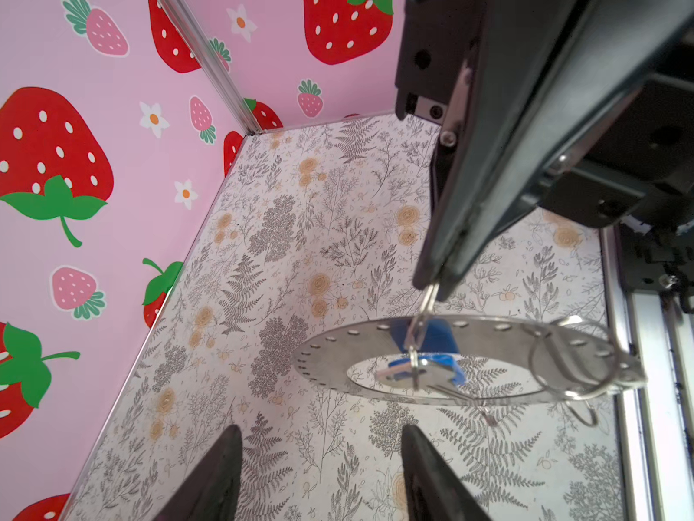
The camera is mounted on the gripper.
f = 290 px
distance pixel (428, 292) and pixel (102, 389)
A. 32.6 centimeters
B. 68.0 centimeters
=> B. 68.0 centimeters
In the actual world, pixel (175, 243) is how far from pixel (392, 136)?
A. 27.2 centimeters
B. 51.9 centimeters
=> B. 51.9 centimeters
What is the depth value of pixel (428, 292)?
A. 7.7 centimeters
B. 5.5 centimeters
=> A. 7.7 centimeters
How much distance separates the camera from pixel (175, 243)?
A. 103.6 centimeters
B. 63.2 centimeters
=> B. 63.2 centimeters
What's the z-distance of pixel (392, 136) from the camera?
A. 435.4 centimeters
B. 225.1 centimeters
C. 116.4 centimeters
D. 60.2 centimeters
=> D. 60.2 centimeters
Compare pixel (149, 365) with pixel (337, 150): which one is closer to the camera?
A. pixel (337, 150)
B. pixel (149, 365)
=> B. pixel (149, 365)
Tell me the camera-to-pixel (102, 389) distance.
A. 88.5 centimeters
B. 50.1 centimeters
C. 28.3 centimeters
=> B. 50.1 centimeters
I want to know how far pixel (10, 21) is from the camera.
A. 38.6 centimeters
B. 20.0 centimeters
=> A. 38.6 centimeters
